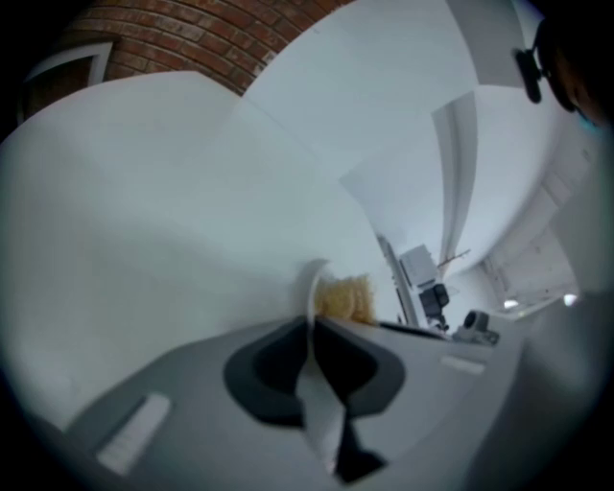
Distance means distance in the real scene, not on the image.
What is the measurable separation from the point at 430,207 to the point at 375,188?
0.61m

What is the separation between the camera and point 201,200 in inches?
3.94

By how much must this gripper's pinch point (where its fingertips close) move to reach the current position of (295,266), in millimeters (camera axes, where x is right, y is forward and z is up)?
(-21, 42, 32)

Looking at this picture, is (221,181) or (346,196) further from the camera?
(346,196)

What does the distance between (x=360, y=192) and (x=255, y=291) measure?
836 mm

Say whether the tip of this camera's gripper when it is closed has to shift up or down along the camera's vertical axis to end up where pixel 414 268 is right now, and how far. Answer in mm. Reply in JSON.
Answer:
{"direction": "down", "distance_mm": 129}

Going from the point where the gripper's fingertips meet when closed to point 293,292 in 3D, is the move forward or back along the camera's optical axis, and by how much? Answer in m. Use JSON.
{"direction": "forward", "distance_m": 0.024}

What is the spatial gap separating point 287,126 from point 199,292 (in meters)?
0.45

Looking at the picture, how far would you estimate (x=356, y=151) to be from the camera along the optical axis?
1.367ft

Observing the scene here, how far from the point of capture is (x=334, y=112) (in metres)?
0.31

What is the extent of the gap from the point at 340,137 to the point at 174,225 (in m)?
0.48

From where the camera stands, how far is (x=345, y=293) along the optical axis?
0.439 feet

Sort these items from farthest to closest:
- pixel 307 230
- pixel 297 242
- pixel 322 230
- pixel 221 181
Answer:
pixel 322 230 > pixel 307 230 > pixel 297 242 > pixel 221 181

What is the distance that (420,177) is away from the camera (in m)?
0.70

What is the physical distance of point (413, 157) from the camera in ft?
1.95

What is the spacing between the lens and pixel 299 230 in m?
0.19

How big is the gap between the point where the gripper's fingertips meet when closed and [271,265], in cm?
5.8

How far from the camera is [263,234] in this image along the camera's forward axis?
0.14m

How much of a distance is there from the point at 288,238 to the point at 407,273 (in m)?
1.19

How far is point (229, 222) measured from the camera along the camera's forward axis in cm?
11.4

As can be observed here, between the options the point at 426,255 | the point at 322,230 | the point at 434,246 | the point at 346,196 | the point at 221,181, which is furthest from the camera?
the point at 434,246

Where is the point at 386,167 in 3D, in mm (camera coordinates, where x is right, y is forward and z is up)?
(409, 648, 410)

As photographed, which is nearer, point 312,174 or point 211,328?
point 211,328

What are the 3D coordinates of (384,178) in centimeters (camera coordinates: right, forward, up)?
(42.4, 70.8, 37.2)

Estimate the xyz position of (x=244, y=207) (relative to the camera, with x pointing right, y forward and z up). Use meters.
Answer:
(-0.062, 0.132, 0.037)

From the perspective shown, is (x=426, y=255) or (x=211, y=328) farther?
(x=426, y=255)

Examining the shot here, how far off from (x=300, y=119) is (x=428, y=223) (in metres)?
1.41
